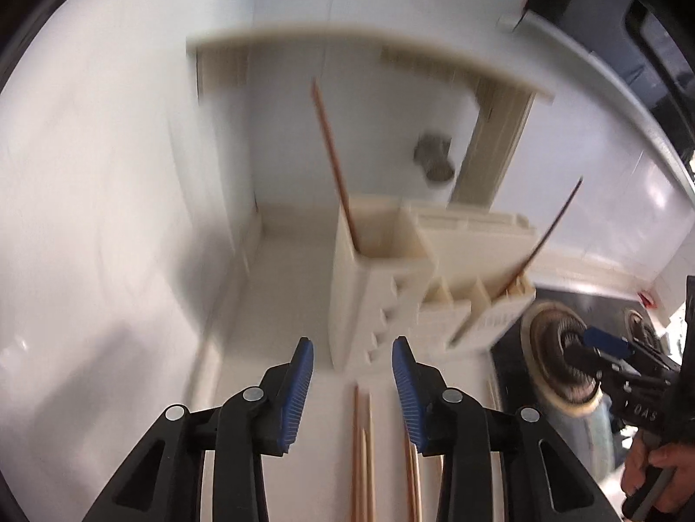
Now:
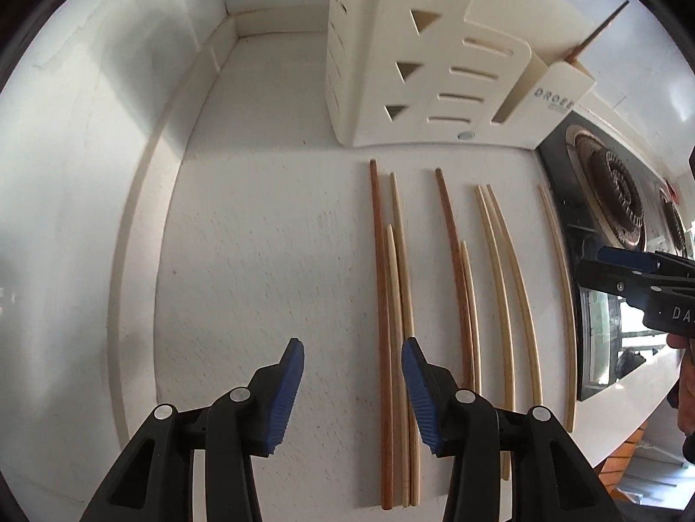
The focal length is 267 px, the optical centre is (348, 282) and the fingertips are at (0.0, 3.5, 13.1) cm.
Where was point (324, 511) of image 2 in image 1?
out of view
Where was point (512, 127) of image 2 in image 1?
[465, 346]
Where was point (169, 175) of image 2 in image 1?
[214, 371]
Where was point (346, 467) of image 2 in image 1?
out of view
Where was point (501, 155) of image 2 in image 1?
[458, 363]
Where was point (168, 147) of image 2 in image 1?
[214, 347]
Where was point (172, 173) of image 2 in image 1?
[216, 368]
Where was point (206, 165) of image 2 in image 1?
[241, 365]
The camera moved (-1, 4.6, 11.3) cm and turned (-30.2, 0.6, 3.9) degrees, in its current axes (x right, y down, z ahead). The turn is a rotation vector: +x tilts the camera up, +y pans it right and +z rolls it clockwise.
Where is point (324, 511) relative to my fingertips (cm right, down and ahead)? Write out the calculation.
Same point in image 1: out of view, so can't triangulate
Depth by eye ≈ 13.8 cm
Right of the camera ≈ -1.7 cm
Down from the camera ≈ 16.4 cm
From the fingertips = (right, down, depth) − fingertips = (-1.7, 16.4, 13.8) − (0.0, 3.5, 13.1) = (-1.7, 12.9, 0.7) cm
Would the fingertips close on that exact spot? no
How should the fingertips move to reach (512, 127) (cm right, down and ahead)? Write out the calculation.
Same point in image 1: (465, 346)
Lens distortion: too large to triangulate
Depth by eye ≈ 17.0 cm
Right of the camera ≈ 14.3 cm
Down from the camera ≈ -13.4 cm
From the fingertips = (right, down, depth) − fingertips = (14.3, -13.4, 17.0) − (0.0, 3.5, 13.1) = (14.3, -16.9, 3.9) cm
Would the fingertips close on that exact spot? no
